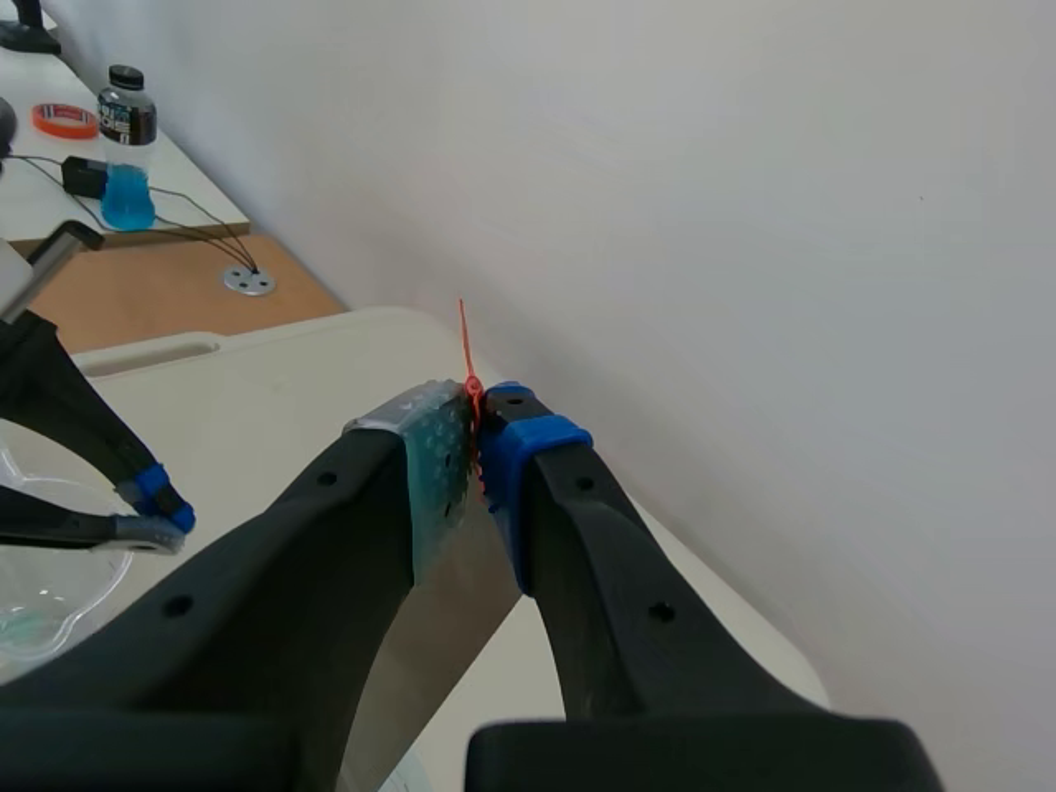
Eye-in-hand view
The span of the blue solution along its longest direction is 91 mm.
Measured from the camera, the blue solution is 927 mm away.
